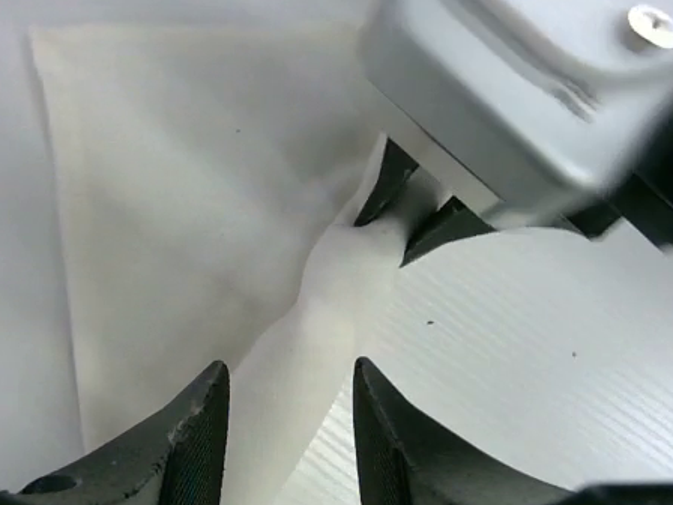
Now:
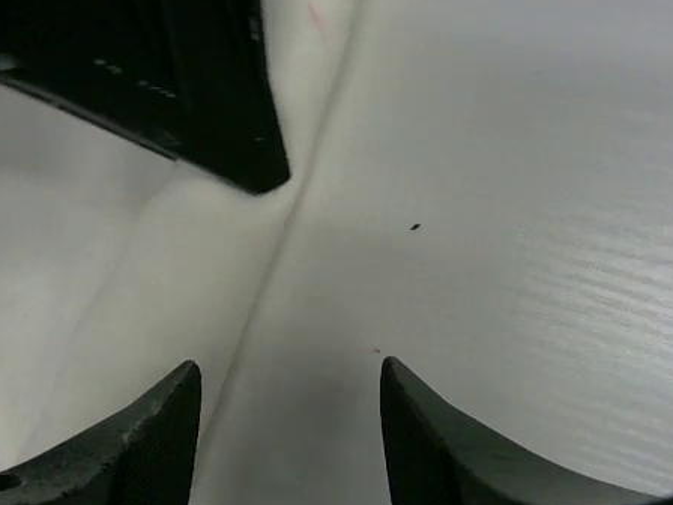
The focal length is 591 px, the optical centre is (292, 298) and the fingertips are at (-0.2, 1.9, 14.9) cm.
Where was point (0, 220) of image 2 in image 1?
[129, 173]
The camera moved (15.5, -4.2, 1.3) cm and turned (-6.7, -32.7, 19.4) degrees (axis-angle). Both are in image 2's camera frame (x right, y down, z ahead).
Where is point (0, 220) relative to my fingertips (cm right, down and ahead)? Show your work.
Same point in image 1: (129, 173)
Lens distortion: small
Corrected for the turn = (129, 173) rotated by (6.7, 32.7, -19.4) degrees = (423, 105)
Shift in x = 423 - 0 = 423 px
Pixels from centre = 423 - 292 = 131 px
Depth = (focal length * move right - pixels from centre * move ahead) / shift = (591 * 15.5 - 131 * 1.3) / 423 = (9160.5 - 170.3) / 423 = 8990.2 / 423 = 21.3 cm
Right of the camera = (x - centre x) * depth / focal length = (0 - 292) * 21.3 / 591 = -10.5 cm
Down from the camera = (y - centre y) * depth / focal length = (220 - 298) * 21.3 / 591 = -2.8 cm
Offset = (right, down, depth) - fingertips = (-10.5, -2.8, 21.3) - (-0.2, 1.9, 14.9) = (-10.3, -4.7, 6.4) cm
Is that point where the fingertips would close? no
